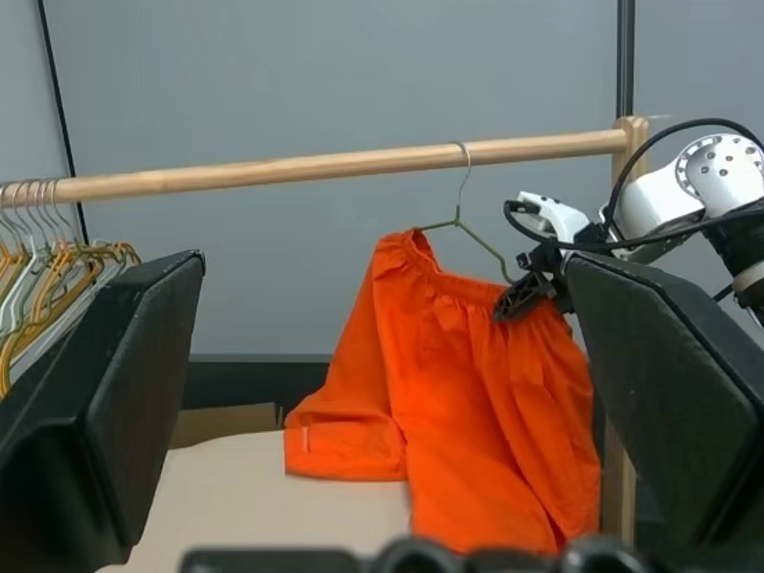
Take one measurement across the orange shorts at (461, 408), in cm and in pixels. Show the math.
Real size ≈ 33.7 cm
Edge pixels: (339, 344), (600, 480)
Apparent size = √((600 − 339)² + (480 − 344)²) = 294 px
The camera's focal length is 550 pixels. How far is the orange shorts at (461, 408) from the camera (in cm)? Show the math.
Distance from the camera = focal length × real size / apparent size = 550 × 33.7 / 294 = 63.0 cm
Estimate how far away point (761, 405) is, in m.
0.060
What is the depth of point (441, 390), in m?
0.606
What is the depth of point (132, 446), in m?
0.071
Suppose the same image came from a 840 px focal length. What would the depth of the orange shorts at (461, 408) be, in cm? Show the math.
Distance from the camera = focal length × real size / apparent size = 840 × 33.7 / 294 = 96.3 cm
